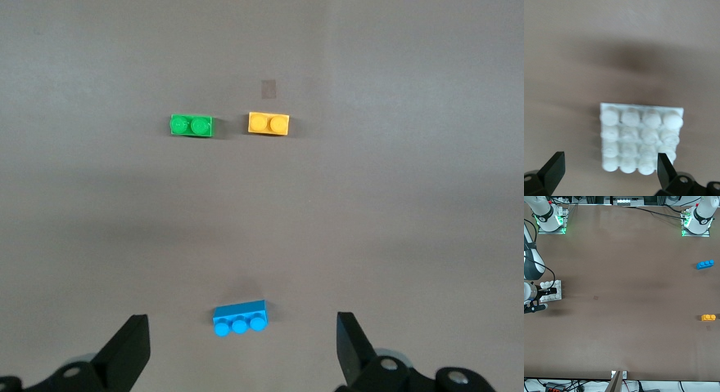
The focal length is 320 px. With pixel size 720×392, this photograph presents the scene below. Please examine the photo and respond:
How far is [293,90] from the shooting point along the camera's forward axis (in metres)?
0.521

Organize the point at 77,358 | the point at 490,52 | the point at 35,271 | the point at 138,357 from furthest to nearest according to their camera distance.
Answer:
the point at 77,358 > the point at 35,271 > the point at 490,52 > the point at 138,357

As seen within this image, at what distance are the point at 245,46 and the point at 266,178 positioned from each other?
0.215 metres

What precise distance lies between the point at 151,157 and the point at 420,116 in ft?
1.519

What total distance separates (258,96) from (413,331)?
531 mm

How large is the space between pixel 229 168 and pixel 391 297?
38.8 cm

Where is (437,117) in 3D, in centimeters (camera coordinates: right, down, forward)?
(29.3, -14.0, 53.4)

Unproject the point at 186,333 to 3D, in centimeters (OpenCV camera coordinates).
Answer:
(-15.1, 25.7, 60.8)

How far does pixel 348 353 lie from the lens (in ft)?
0.429

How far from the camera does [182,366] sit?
2.047 ft

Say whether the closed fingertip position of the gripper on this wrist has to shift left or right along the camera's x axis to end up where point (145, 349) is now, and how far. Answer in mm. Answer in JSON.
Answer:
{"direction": "left", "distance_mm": 44}

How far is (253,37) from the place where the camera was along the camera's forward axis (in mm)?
503

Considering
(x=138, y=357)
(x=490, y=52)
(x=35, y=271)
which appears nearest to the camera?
(x=138, y=357)

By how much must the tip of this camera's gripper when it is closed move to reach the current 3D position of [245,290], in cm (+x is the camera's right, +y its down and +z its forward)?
(-2.6, 10.8, 42.8)

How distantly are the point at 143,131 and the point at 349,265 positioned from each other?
1.427 ft

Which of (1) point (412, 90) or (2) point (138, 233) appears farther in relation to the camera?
(2) point (138, 233)

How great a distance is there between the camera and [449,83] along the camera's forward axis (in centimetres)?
52.3

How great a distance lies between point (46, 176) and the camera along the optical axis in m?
0.542

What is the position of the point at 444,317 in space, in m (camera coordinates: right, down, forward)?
(0.348, 0.229, 0.610)

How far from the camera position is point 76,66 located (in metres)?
0.507

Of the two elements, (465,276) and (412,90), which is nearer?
(412,90)

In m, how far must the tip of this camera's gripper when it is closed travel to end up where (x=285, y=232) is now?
0.409

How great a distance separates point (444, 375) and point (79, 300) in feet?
2.138

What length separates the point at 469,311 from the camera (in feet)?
1.996

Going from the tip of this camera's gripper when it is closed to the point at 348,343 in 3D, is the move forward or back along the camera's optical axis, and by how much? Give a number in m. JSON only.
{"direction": "back", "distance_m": 0.036}

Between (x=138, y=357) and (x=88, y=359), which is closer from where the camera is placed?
(x=138, y=357)

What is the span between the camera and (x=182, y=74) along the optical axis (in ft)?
1.682
